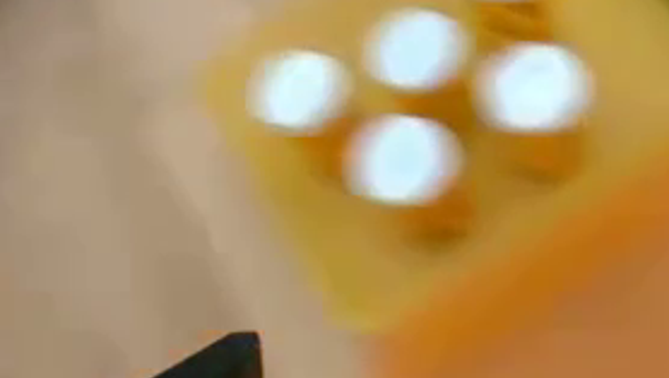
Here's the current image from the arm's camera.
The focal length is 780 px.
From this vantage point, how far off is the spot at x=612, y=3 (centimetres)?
Approximately 43.4cm.
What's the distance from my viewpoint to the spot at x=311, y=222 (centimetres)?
The camera is 44.5cm from the spot at x=311, y=222.
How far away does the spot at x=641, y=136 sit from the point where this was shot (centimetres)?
Around 39.7cm.
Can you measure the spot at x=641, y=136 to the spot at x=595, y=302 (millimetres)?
They're about 93mm apart.
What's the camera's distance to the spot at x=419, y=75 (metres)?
The camera is 0.380m from the spot at x=419, y=75.
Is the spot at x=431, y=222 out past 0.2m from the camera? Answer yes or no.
yes
